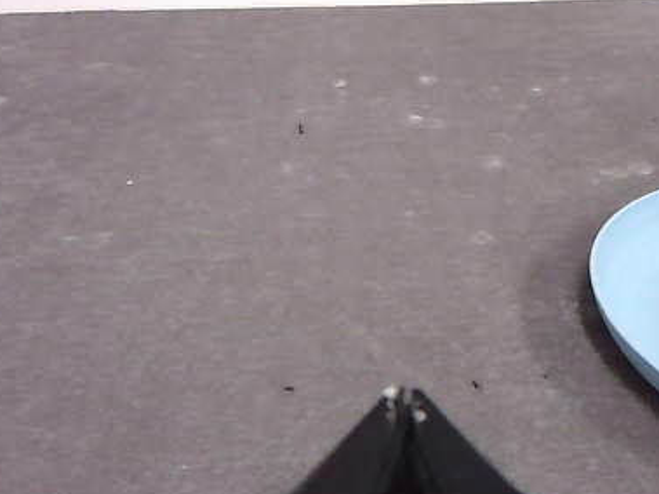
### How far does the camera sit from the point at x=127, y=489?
27.1 centimeters

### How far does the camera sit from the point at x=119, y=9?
74.8 centimeters

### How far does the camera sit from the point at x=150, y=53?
64.6 centimeters

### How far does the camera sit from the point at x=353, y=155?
48.0 centimeters

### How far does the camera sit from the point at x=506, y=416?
28.9 centimeters

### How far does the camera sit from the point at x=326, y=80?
58.7 centimeters

